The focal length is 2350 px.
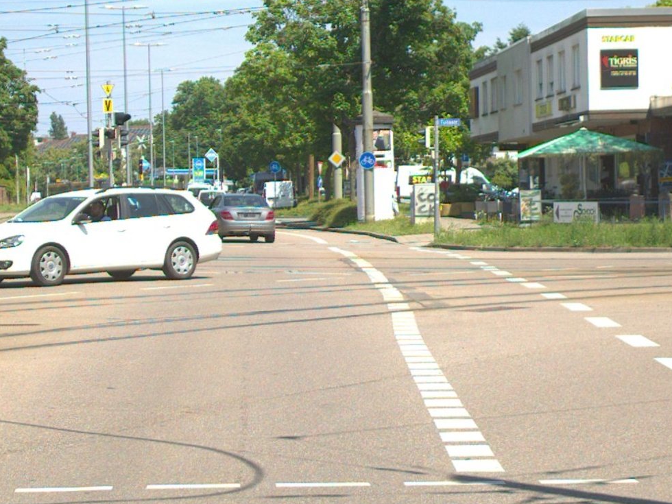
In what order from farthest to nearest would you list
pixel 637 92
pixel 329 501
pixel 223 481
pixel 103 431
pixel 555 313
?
pixel 637 92 > pixel 555 313 > pixel 103 431 > pixel 223 481 > pixel 329 501

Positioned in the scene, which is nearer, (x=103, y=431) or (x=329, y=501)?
(x=329, y=501)

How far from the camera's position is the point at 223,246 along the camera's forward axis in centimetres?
3765

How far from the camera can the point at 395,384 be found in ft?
58.8

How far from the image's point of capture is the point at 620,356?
2041cm

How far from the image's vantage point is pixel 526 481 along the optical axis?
12072 mm

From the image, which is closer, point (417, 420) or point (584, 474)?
point (584, 474)

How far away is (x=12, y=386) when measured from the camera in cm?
1791

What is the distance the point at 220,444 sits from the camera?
45.8ft

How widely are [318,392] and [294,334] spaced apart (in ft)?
20.7

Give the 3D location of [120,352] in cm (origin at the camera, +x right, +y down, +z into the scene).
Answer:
(-199, 91, 2163)

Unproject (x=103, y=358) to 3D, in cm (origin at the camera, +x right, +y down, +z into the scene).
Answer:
(-206, 94, 2081)

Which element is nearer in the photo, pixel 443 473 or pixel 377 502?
pixel 377 502

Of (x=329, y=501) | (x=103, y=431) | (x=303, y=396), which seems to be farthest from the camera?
(x=303, y=396)

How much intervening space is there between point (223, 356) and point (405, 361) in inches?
67.3

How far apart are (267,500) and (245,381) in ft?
22.6

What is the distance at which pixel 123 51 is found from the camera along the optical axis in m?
65.4

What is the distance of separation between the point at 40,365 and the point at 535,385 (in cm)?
458

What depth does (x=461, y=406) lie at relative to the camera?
16030 mm

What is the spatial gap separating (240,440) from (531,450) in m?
1.86

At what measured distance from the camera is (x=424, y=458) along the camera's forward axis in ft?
43.3

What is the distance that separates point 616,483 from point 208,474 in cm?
216

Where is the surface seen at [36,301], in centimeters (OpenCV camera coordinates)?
(-401, 66, 3129)
